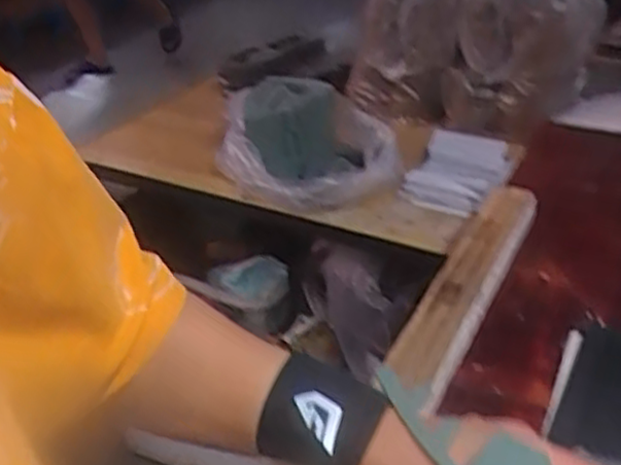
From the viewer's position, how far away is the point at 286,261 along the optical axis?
4.700ft

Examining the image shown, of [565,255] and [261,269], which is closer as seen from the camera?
[565,255]

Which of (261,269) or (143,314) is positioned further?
(261,269)

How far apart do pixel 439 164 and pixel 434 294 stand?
28.34 inches

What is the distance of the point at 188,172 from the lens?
128.2 cm

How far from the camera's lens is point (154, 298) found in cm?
36.6

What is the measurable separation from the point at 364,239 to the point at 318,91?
0.24 metres

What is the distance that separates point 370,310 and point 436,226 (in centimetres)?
22.1

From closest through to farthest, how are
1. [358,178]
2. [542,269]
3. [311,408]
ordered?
1. [311,408]
2. [542,269]
3. [358,178]

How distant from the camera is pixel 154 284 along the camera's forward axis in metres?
0.37

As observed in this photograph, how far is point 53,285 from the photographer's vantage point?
295mm

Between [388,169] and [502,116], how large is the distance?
21.0 centimetres

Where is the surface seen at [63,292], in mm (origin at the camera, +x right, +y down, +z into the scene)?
(-101, 25, 301)

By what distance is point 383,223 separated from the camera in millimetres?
1125

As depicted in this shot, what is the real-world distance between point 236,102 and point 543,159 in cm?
57.2

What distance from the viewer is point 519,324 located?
20.36 inches

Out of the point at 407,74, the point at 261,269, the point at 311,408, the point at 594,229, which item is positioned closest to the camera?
the point at 311,408

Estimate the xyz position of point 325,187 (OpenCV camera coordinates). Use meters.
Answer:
(0.021, -0.062, 1.041)

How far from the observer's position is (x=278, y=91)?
1.17 m

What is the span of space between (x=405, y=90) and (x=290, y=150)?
259 millimetres

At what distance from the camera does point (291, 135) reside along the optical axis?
117.6 centimetres

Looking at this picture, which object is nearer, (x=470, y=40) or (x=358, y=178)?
(x=358, y=178)

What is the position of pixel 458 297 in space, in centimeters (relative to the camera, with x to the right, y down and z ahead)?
(10.1, 4.5, 51.1)
